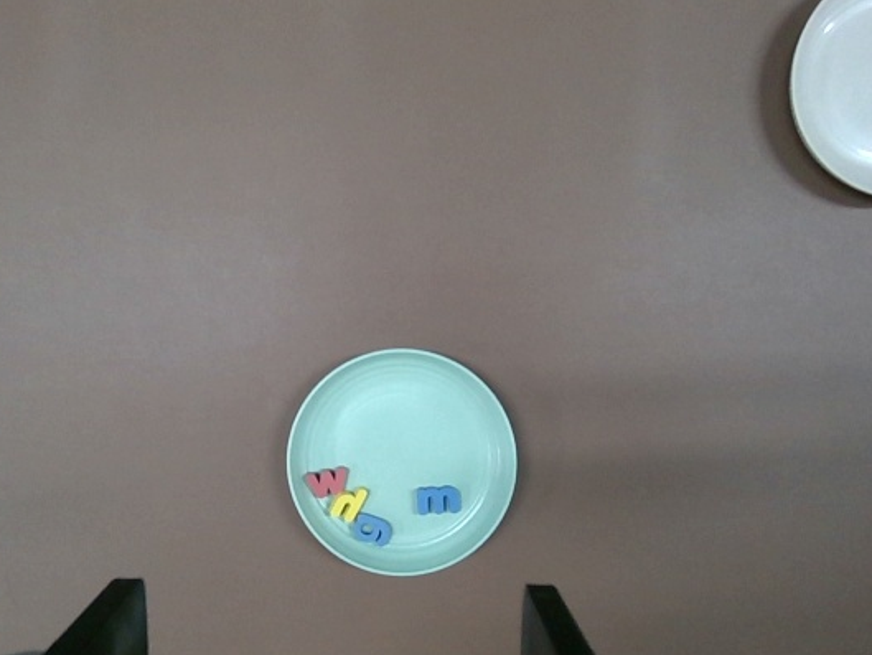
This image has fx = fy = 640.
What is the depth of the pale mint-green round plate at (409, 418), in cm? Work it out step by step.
Actual span ~ 19.9 cm
Edge pixels: (287, 462), (516, 462)
Span in the image = 516 - 287 = 229 px
Depth = focal length * actual span / span in the image = 640 * 19.9 / 229 = 55.6 cm
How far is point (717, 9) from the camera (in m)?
0.547
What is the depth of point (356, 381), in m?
0.569
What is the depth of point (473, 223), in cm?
56.5
